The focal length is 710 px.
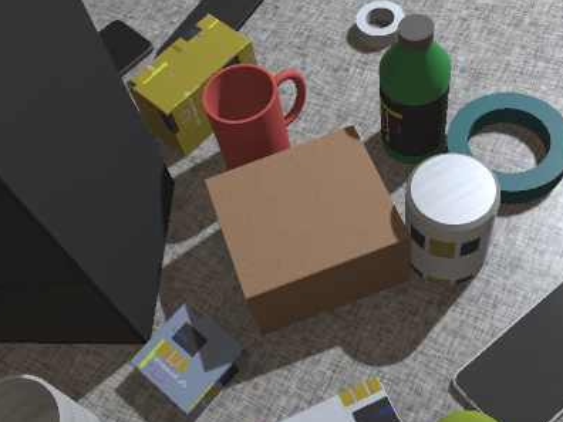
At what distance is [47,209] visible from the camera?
465 millimetres

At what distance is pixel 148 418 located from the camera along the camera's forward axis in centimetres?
62.2

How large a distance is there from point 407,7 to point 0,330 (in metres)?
0.562

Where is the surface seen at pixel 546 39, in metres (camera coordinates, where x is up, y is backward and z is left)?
(0.185, -0.769, -0.285)

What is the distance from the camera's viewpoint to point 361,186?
609mm

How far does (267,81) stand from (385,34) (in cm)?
18.2

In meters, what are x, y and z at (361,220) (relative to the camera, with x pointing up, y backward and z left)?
(-0.008, -0.593, -0.067)

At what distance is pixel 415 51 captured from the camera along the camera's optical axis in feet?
1.967

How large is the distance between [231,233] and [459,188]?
192 mm

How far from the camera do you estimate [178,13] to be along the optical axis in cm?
87.2

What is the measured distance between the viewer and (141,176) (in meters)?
0.644

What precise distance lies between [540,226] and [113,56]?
515 mm

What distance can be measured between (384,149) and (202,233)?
204 mm

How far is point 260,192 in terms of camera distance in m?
0.621

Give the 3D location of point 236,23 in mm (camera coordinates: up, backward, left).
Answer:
(222, -837, 53)

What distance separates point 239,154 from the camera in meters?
0.679

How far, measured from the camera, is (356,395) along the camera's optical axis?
56.9cm
